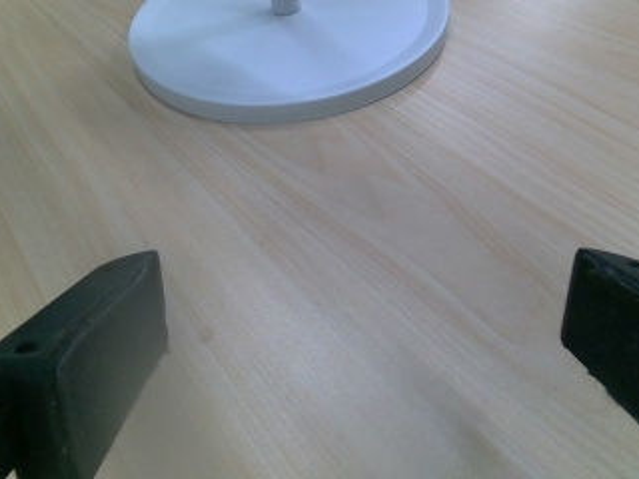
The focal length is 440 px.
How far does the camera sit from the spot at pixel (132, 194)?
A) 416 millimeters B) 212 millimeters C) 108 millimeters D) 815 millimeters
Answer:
B)
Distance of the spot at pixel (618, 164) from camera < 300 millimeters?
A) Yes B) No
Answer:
A)
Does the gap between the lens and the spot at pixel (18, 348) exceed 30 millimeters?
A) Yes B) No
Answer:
A)
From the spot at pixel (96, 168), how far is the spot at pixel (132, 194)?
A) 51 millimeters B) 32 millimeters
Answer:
B)
